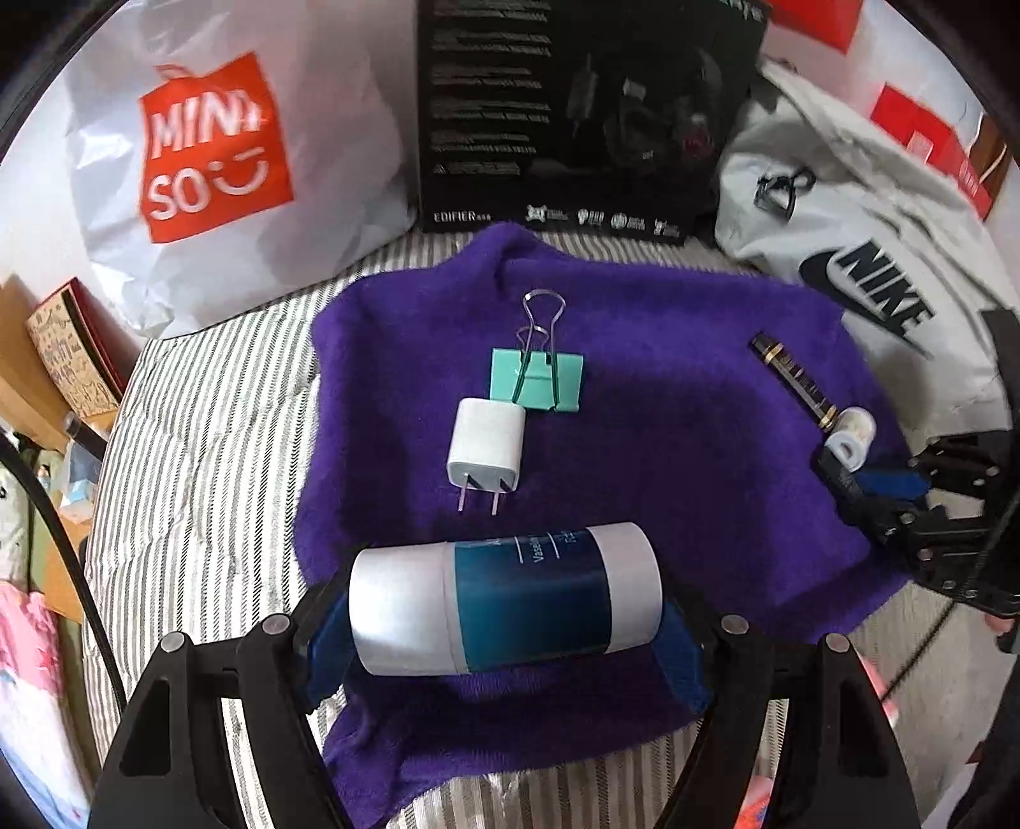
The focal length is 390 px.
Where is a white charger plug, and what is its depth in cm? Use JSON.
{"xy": [486, 447], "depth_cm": 14.4}
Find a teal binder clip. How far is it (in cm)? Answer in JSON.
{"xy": [539, 380], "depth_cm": 17.5}
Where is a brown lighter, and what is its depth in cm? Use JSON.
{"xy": [794, 380], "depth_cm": 19.7}
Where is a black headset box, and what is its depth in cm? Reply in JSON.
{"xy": [574, 109], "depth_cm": 17.0}
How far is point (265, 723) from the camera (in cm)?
4.4
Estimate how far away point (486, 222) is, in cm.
24.8
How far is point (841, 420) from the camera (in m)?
0.18
